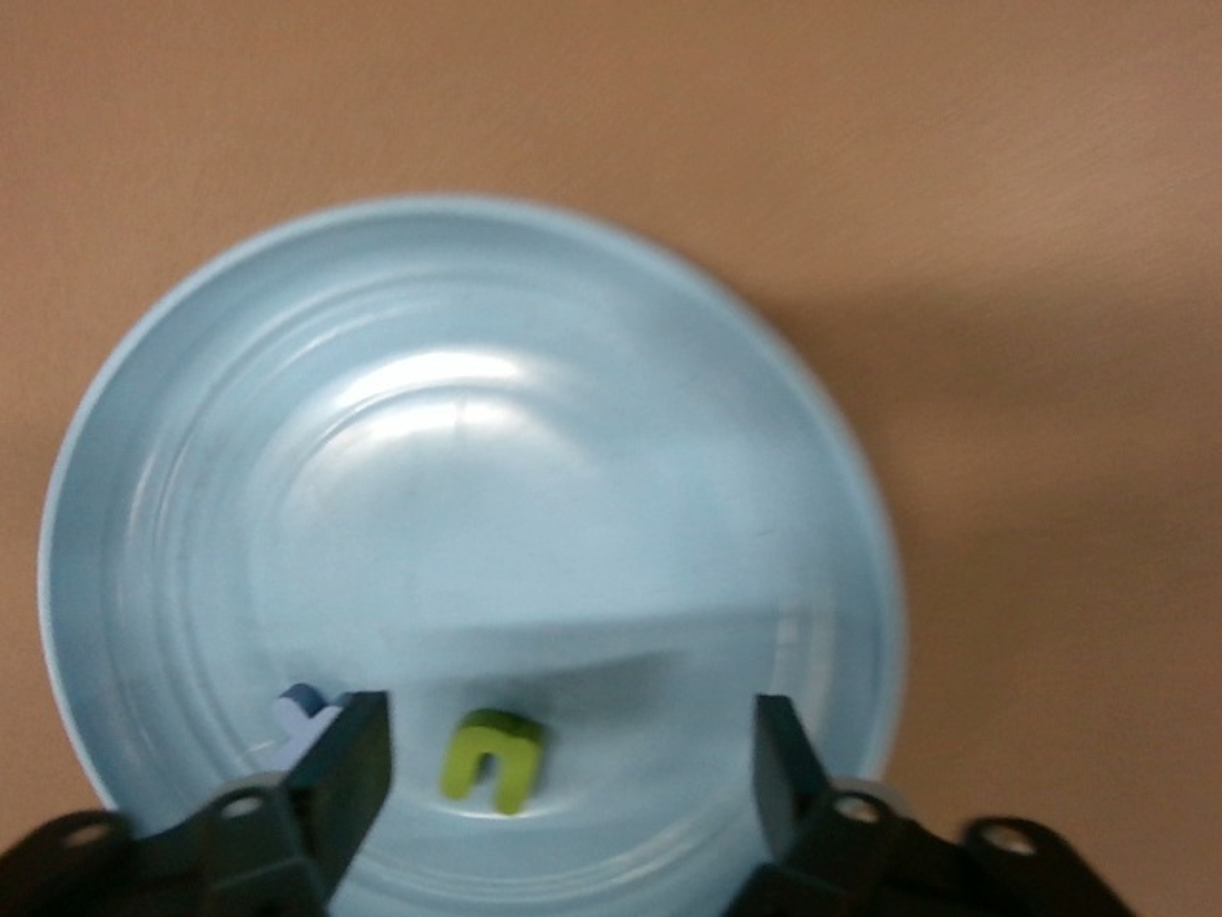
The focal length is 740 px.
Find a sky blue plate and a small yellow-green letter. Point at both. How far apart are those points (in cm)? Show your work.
Sky blue plate: at (287, 480), depth ≈ 18.5 cm
Small yellow-green letter: at (499, 749), depth ≈ 18.6 cm
Difference across the image ≈ 8.6 cm
Depth difference = 18.6 - 18.5 = 0.1 cm
Straight-line distance = √(difference across the image² + depth difference²) = √(8.6² + 0.1²) = 8.6 cm
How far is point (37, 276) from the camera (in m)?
0.186
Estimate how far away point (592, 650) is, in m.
0.188
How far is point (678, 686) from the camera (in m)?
0.188
